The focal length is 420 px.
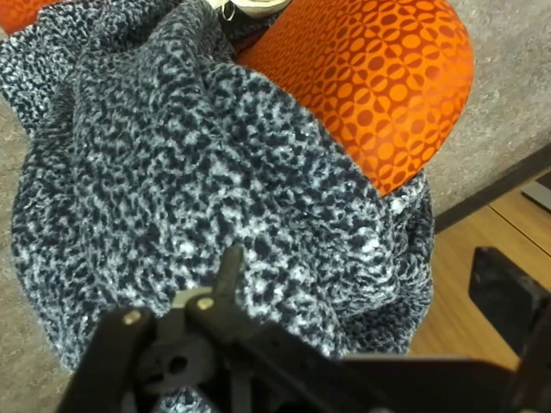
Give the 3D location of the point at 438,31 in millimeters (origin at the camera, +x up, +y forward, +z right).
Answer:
(132, 318, 123)

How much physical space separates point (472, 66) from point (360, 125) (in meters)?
0.106

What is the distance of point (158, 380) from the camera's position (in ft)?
0.372

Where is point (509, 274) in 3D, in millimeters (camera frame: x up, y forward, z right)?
(-22, 134, 74)

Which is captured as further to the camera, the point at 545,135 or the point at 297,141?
the point at 545,135

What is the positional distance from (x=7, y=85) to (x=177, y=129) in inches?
19.67

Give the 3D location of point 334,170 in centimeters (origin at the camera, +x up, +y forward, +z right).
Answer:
(2.4, 27.4, 3.9)

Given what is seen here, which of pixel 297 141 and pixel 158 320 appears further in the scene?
pixel 297 141

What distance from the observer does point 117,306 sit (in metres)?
0.277

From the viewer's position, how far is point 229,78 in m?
0.289

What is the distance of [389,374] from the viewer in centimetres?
9.1

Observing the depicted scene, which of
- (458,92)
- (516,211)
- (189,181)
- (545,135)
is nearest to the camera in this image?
(189,181)

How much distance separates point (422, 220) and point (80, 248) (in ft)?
1.013

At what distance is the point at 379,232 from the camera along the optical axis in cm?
28.8

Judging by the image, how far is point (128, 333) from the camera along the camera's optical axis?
0.333 feet

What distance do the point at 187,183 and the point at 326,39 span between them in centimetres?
21.3

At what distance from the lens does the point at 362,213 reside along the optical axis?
0.281 m

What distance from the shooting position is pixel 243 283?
23.8cm

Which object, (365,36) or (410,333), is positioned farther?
(410,333)

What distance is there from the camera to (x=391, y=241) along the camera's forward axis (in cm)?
29.9

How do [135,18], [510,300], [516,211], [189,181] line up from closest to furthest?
[510,300] → [189,181] → [135,18] → [516,211]

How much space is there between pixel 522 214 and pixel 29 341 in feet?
5.604

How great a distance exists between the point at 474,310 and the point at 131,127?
970 mm
